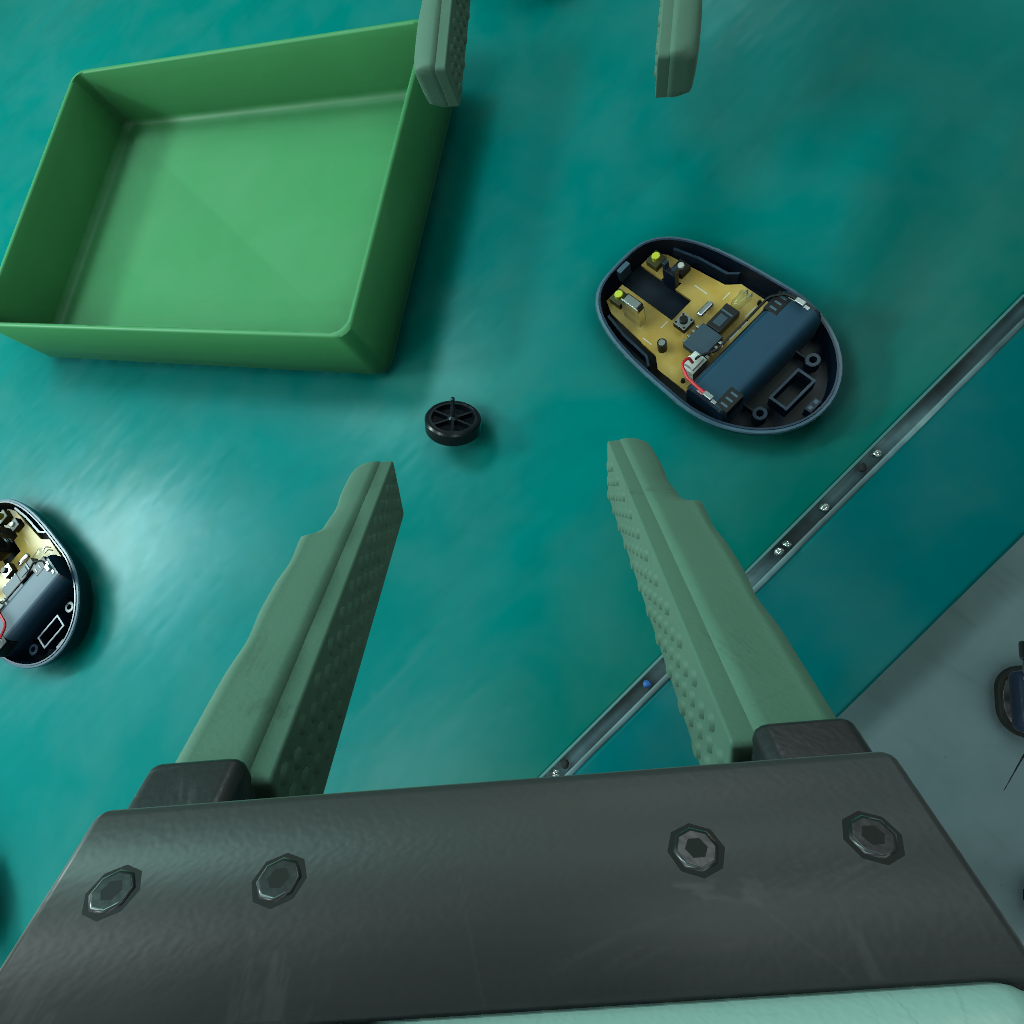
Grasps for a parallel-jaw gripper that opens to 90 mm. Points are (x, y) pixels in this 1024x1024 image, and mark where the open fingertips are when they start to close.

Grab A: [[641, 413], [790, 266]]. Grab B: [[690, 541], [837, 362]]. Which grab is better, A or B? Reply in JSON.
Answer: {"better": "A", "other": "finger_hits_object"}

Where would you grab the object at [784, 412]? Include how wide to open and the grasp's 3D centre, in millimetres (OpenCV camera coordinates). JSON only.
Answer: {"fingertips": [[639, 415], [786, 262]], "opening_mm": 87, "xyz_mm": [83, -72, 253]}

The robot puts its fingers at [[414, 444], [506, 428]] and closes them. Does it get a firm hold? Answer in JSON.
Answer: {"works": true}

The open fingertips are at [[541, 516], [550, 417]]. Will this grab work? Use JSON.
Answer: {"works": false, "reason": "misses"}

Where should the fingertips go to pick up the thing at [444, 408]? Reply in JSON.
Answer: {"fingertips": [[423, 464], [493, 392]]}

